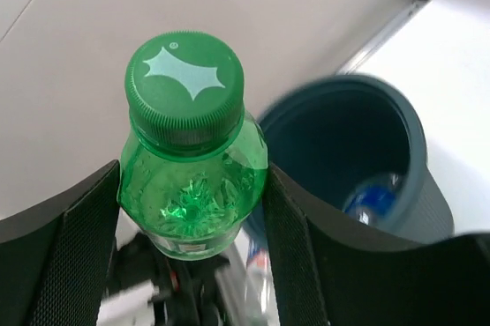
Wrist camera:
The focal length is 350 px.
Determine if the end effector, advanced 31 cm along its pointing direction, would still be short of the blue-labelled bottle at (371, 199).
=> nope
The blue-labelled bottle at (371, 199) sits on which side of the fingers, left or right? Reply in plain English.
=> Right, I think.
